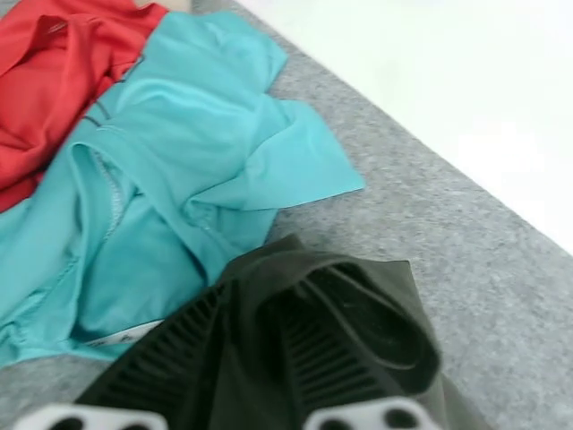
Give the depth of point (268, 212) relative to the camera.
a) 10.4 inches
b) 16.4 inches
a)
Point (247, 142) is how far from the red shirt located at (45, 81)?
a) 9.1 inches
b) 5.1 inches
b)
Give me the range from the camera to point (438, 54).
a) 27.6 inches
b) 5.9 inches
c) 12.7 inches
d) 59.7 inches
c)
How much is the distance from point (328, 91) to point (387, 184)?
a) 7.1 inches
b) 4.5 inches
b)
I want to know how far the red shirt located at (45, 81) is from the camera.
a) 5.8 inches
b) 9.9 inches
b)
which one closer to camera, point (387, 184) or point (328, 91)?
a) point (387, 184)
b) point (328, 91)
a)
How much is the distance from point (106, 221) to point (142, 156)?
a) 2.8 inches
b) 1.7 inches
b)
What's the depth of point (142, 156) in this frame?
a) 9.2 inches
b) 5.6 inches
a)
